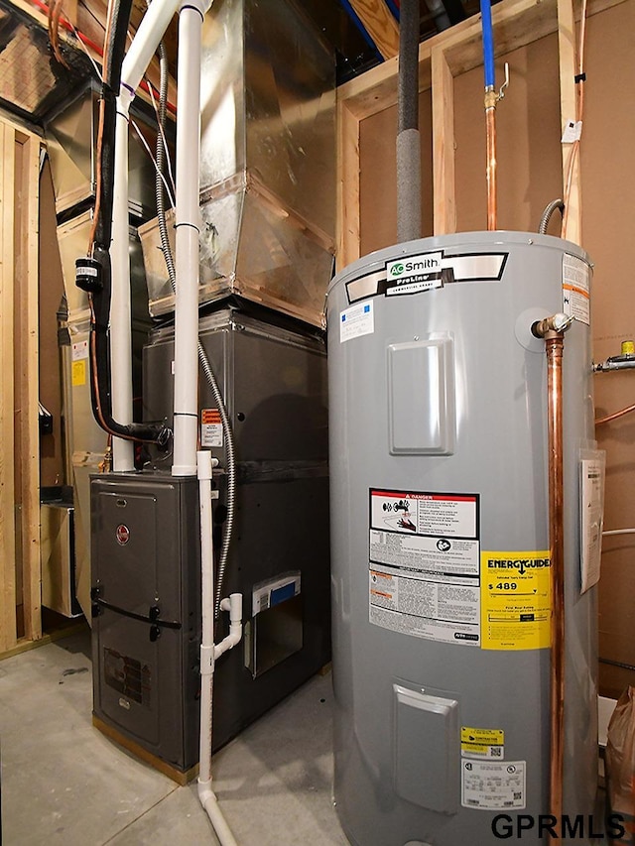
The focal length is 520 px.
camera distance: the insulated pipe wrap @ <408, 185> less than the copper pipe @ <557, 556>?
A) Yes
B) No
B
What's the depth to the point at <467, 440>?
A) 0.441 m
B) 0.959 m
B
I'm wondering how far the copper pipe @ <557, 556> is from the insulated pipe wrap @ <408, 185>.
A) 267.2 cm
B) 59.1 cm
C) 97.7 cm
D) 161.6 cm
C
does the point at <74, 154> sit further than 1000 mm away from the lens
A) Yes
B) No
A
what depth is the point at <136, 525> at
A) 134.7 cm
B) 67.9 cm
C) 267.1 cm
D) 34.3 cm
A
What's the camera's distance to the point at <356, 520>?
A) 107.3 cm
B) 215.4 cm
A
